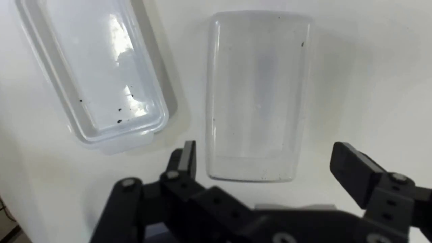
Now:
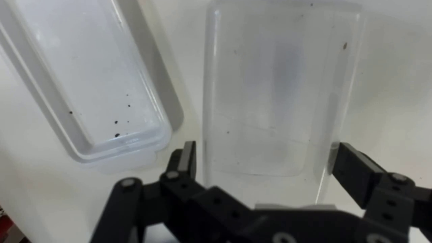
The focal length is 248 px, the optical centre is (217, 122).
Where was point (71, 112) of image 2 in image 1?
[80, 100]
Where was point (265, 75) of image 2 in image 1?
[244, 74]
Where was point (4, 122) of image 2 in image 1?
[17, 108]
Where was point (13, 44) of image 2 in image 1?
[40, 39]
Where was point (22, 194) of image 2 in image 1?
[21, 178]
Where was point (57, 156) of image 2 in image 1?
[61, 141]
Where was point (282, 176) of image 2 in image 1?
[257, 158]
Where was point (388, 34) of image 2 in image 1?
[331, 46]
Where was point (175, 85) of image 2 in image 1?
[172, 79]
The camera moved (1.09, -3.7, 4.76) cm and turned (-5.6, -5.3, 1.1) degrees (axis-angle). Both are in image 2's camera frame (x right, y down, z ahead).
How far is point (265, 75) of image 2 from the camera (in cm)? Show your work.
Same point in image 1: (244, 74)
Lens distortion: small
Without the rotation = (244, 74) rotated by (5.6, 5.3, -1.1) degrees = (267, 47)
Shift in y = 47 - 75 = -28 px
Pixels from centre = 47 - 122 = -75 px
Depth = (focal length * move down - pixels from centre * move ahead) / shift = (248 * (-3.7) - (-75) * 4.76) / (-28) = (-917.6 - (-357)) / (-28) = -560.6 / (-28) = 20.0 cm
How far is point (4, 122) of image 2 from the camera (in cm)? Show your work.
Same point in image 1: (17, 108)
Lens distortion: small
Without the rotation = (17, 108) rotated by (5.6, 5.3, -1.1) degrees = (50, 89)
Shift in x = 50 - 4 = 46 px
Pixels from centre = 50 - 217 = -167 px
Depth = (focal length * move right - pixels from centre * move ahead) / shift = (248 * 1.09 - (-167) * 4.76) / 46 = (270.32 - (-794.92)) / 46 = 1065.24 / 46 = 23.2 cm
